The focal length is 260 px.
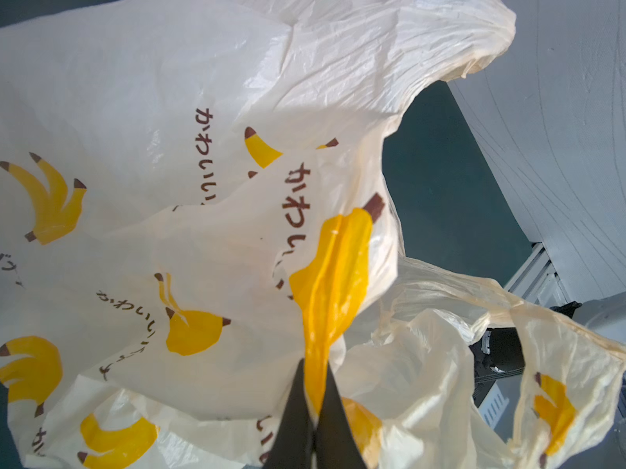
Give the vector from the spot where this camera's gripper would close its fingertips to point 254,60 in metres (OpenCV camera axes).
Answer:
(-0.032, -0.139, 0.049)

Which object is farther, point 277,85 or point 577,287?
point 577,287

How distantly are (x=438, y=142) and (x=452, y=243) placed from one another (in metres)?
0.191

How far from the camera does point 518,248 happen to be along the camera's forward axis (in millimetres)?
558

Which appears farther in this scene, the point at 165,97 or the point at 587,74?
the point at 587,74

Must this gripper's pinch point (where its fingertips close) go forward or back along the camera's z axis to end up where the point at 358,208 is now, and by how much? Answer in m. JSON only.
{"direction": "back", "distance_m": 0.024}

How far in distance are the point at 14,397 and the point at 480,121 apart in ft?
2.539

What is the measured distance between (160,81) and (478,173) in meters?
0.597

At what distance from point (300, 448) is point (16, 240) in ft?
0.612

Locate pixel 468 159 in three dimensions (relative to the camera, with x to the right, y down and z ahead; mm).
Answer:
(327, -148, 550)

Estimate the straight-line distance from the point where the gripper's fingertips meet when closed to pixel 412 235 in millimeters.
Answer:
374

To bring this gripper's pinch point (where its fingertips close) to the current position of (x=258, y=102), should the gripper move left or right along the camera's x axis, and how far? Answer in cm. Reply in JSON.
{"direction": "left", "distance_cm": 3.1}

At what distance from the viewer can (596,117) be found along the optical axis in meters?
0.455

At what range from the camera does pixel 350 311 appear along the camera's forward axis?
6.4 cm

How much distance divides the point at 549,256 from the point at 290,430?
0.767m

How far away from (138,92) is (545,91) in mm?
666

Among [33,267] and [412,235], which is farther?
[412,235]

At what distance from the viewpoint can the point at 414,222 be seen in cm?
43.6

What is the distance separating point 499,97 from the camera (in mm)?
552

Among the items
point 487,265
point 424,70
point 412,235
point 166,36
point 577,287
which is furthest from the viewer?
point 577,287

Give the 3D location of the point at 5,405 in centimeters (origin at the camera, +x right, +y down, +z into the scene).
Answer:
(-18.6, 9.7, 16.0)

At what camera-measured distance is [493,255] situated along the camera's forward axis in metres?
0.512

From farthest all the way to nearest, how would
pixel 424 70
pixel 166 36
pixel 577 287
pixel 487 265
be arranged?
pixel 577 287, pixel 487 265, pixel 166 36, pixel 424 70

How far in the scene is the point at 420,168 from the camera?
474 millimetres

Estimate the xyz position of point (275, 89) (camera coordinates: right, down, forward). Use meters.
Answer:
(-0.021, -0.077, 0.147)

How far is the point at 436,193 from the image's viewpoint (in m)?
0.478

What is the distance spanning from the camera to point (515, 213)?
584 millimetres
